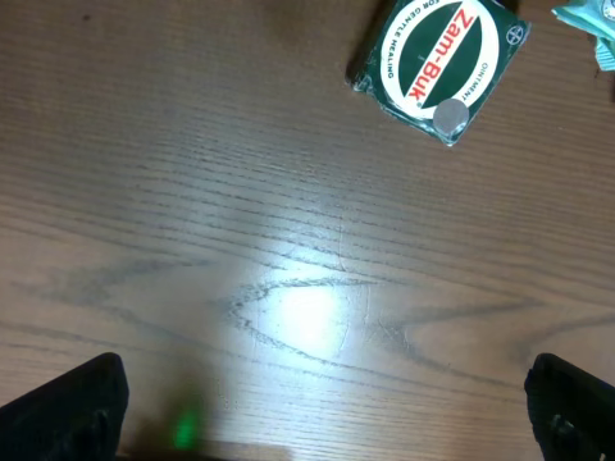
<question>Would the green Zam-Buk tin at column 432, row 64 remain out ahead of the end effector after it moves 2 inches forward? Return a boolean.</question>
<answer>true</answer>
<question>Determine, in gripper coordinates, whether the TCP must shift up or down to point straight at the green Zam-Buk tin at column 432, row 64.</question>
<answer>up</answer>
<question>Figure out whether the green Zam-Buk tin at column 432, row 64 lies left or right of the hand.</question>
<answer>right</answer>
